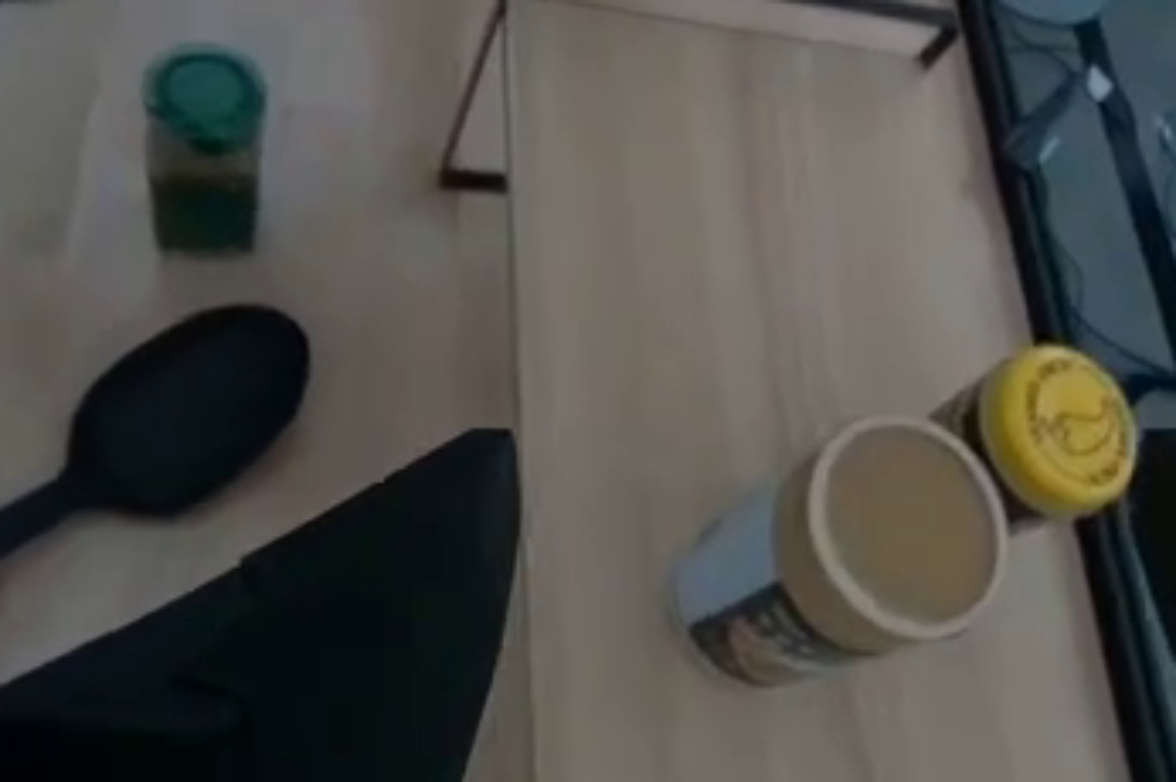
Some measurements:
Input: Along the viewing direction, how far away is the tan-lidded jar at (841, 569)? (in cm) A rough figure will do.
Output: 28 centimetres
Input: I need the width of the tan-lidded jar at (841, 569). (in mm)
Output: 50 millimetres
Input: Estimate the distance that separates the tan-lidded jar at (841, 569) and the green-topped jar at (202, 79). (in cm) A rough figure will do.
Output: 32 centimetres
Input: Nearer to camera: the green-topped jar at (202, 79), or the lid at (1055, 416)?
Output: the lid
